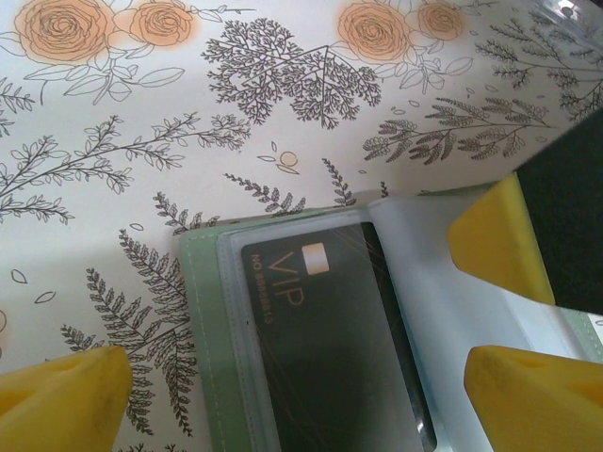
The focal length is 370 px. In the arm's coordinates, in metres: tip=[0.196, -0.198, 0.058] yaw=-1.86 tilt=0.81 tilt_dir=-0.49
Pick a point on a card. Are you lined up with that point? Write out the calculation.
Card: at (330, 358)
Going straight down, the gripper lands at: (291, 359)
Gap right in the image ≈ 0.014 m
Gap up in the image ≈ 0.000 m
Image right, in the arm's axes = (cos(yaw), sin(yaw)) = (cos(-1.86), sin(-1.86)) = (-0.285, -0.958)
Image up, in the arm's axes = (-sin(yaw), cos(yaw)) = (0.958, -0.285)
Move = gap right × image right + gap up × image up = 0.014 × (-0.285, -0.958) + 0.000 × (0.958, -0.285) = (-0.004, -0.013) m
New position = tip + move = (0.196, -0.198) + (-0.004, -0.013) = (0.192, -0.211) m
Distance to move = √((-0.004)² + (-0.013)²) = 0.014 m
Lined up (within 0.02 m)? 0.014 < 0.02, so yes
